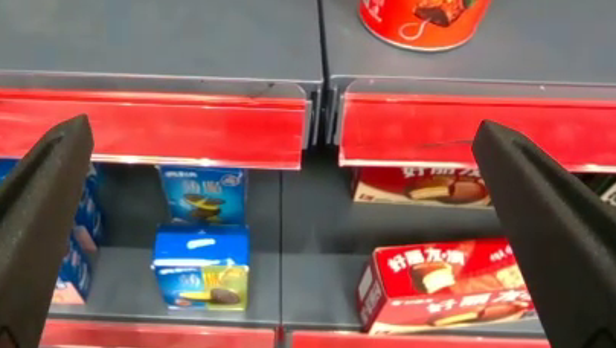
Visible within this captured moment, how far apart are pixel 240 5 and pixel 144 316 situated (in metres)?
0.398

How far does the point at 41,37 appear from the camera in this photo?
27.1cm

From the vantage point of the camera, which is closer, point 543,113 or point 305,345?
point 543,113

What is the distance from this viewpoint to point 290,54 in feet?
0.949

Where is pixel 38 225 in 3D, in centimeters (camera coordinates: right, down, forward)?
(-4.8, 0.9, 8.5)

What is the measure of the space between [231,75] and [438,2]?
0.115 metres

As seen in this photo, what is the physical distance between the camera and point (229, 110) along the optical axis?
0.856ft

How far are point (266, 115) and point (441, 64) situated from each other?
0.099 meters

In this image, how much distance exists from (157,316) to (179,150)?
355 mm

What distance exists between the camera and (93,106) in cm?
25.5

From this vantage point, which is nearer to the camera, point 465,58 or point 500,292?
point 465,58

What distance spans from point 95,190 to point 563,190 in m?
0.576

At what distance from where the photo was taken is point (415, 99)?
0.866ft

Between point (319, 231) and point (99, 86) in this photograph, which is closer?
point (99, 86)

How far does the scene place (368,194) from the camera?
0.676m

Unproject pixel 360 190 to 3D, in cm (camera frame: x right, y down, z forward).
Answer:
(6.5, 2.0, 67.0)

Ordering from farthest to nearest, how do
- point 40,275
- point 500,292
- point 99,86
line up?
point 500,292, point 99,86, point 40,275

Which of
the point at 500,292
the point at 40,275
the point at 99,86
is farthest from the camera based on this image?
the point at 500,292

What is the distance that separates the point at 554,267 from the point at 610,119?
0.215 meters

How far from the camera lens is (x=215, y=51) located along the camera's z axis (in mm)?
285

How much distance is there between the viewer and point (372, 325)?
56.8 centimetres

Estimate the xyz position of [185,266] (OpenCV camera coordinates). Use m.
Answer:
(-0.125, 0.092, 0.493)

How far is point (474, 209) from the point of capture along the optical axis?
2.283 feet
